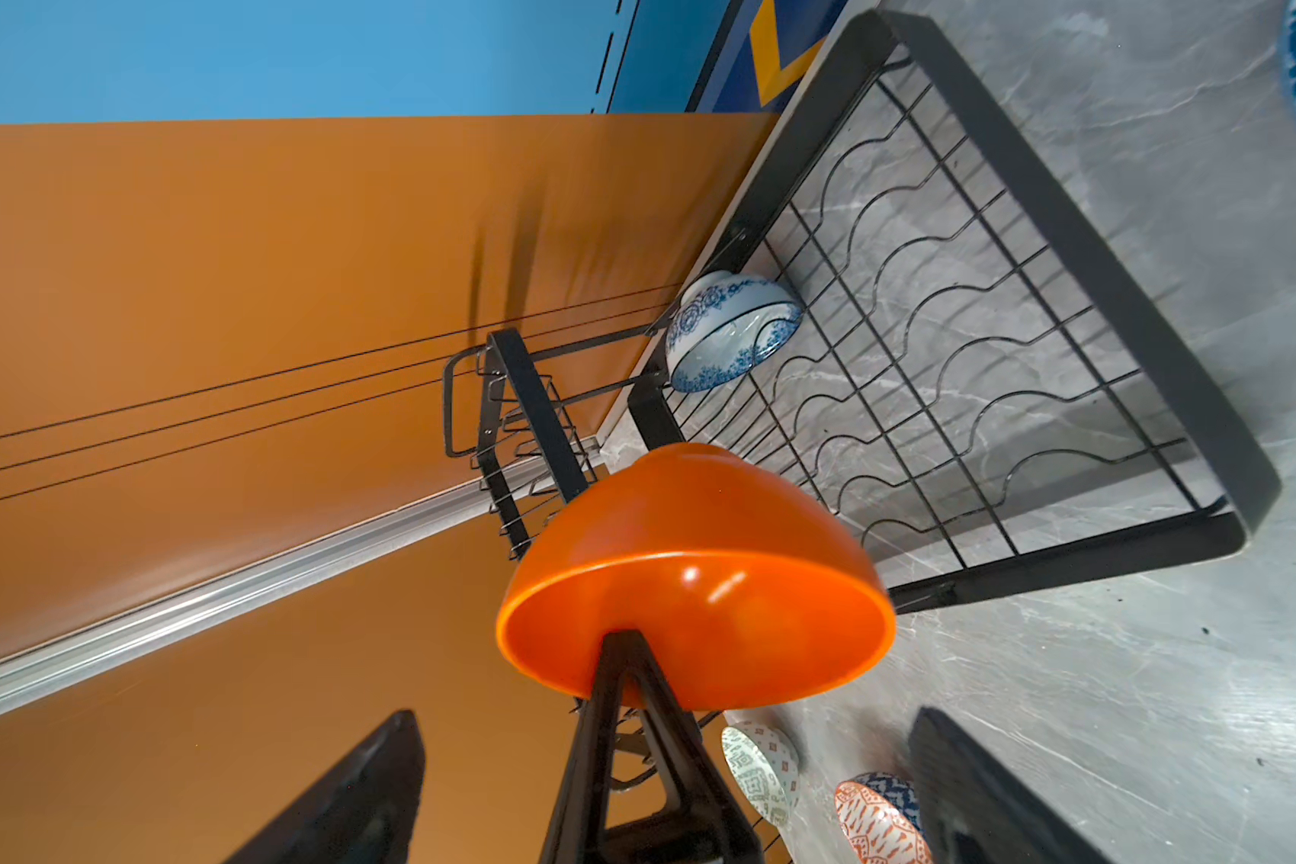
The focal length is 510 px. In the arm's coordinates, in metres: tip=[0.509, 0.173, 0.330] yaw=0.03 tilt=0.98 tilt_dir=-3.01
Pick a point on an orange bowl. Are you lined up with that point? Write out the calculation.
Orange bowl: at (644, 544)
Where the gripper would land if lowered straight down: (1166, 376)
Error right in the image ~ -0.037 m
Error up in the image ~ 0.006 m (as if seen from straight overhead; perspective puts the point's pixel below the landing spot)
Image right, in the arm's axes = (cos(yaw), sin(yaw)) = (cos(0.03), sin(0.03)) = (1.000, 0.030)
Image up, in the arm's axes = (-sin(yaw), cos(yaw)) = (-0.030, 1.000)
Move = error right * image right + error up * image up = -0.037 * (1.000, 0.030) + 0.006 * (-0.030, 1.000) = (-0.037, 0.005) m
Target = tip + move = (0.509, 0.173) + (-0.037, 0.005) = (0.472, 0.178) m
Distance to move = sqrt((-0.037)**2 + 0.005**2) = 0.037 m
Lined up (within 0.02 m)? 0.037 >= 0.02, so no
